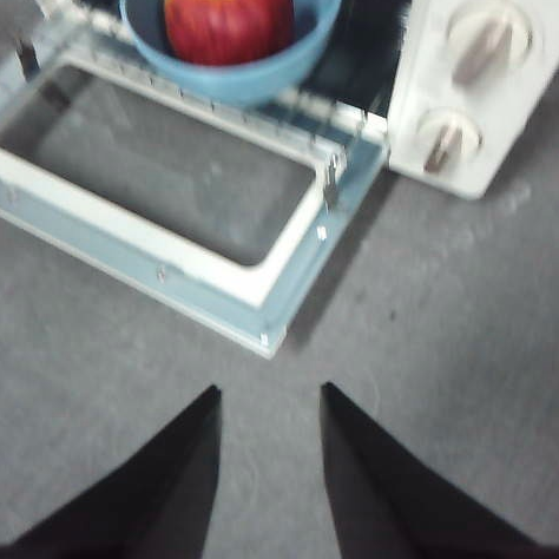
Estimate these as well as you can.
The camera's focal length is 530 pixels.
Alignment to the apple at <227, 24>, two components please: lateral and vertical. (in cm)
Answer:
left 2.2 cm, up 9.3 cm
from the fingertips, is the bowl at <276, 74> under 30 cm away
(Y/N)
Answer:
Y
What's the approach distance from the fingertips to the apple at <227, 24> (cm)?
Answer:
19.8 cm
